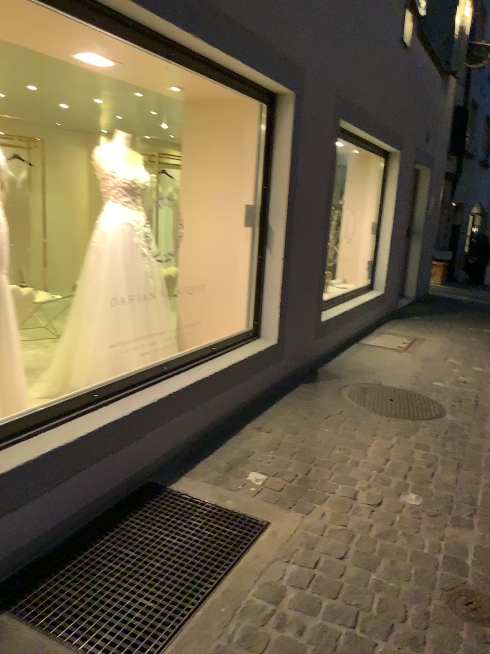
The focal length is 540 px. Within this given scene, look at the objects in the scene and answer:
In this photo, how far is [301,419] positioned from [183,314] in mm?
1209

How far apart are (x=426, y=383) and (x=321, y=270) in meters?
1.22

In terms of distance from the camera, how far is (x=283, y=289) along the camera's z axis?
12.7 feet

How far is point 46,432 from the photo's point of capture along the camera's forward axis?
82.5 inches

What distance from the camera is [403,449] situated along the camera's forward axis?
310 centimetres

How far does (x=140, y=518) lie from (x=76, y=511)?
265 millimetres

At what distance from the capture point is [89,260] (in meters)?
3.48

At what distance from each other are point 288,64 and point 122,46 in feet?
4.38

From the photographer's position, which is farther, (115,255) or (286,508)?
(115,255)

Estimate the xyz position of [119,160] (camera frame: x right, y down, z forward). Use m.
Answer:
(-0.78, -1.00, 3.40)

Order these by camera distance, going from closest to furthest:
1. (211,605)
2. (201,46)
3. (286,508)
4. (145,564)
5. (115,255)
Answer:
(211,605) → (145,564) → (286,508) → (201,46) → (115,255)

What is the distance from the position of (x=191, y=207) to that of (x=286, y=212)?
704 mm

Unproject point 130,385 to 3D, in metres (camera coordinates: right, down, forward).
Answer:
(-0.56, 0.33, 2.67)

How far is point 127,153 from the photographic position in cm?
341

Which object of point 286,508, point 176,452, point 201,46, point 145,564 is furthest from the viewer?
point 176,452

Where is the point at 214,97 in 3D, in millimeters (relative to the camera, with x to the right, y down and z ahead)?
(-204, -1533, 3725)

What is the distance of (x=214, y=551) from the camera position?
209 centimetres

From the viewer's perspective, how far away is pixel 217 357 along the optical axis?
335cm

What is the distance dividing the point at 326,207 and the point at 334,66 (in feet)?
3.43

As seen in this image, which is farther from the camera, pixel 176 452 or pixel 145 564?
pixel 176 452

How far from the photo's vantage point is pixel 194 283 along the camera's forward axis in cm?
402

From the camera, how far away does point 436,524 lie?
92.5 inches

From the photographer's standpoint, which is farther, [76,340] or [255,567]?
[76,340]
